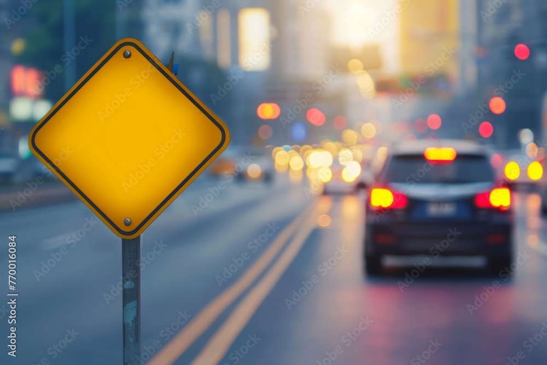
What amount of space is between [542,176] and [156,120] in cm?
2211

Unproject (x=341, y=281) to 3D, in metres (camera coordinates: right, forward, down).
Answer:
(0.80, 13.09, 1.17)

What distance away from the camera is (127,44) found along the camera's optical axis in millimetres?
4613

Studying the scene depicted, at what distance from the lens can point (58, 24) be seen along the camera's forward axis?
5816cm

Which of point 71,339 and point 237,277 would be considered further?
point 237,277

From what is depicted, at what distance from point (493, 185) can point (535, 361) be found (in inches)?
215

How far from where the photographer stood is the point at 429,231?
1304cm

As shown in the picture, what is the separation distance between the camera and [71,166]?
15.2ft

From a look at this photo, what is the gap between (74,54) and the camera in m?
52.8

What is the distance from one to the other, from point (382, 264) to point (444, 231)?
5.20 feet

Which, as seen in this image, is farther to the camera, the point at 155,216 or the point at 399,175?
the point at 399,175

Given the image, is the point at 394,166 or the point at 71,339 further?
the point at 394,166

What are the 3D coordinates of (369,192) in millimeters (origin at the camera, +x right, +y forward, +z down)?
(1176, 13500, 121)

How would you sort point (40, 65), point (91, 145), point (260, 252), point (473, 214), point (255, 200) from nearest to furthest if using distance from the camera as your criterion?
point (91, 145), point (473, 214), point (260, 252), point (255, 200), point (40, 65)

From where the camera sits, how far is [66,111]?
4633mm

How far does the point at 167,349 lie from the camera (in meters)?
8.34

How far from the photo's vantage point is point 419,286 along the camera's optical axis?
1253 centimetres

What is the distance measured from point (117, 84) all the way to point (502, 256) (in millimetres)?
9320

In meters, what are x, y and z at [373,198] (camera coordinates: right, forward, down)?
(1.22, 13.38, 0.19)

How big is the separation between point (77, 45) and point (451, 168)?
48952 millimetres

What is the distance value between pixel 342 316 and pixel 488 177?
381cm

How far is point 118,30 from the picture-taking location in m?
50.5

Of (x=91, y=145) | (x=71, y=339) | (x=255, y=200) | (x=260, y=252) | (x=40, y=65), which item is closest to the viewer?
(x=91, y=145)
